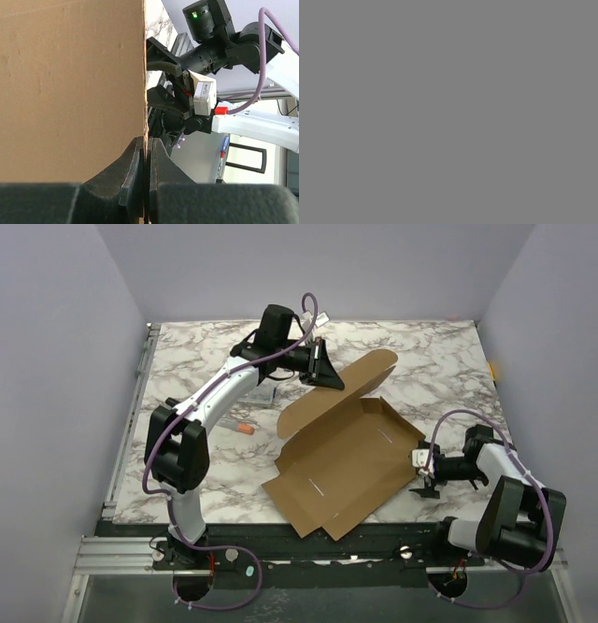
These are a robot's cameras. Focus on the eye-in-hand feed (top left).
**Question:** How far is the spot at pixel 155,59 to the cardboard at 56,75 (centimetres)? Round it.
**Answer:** Around 24 cm

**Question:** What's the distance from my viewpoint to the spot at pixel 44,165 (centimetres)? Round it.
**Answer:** Around 18 cm

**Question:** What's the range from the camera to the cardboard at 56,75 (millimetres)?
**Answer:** Around 180 mm

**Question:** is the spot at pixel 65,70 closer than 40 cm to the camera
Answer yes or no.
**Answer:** Yes

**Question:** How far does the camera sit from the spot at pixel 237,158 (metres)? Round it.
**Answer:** Around 1.71 m

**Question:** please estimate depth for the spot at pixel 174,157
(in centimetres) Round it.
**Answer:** Around 66 cm

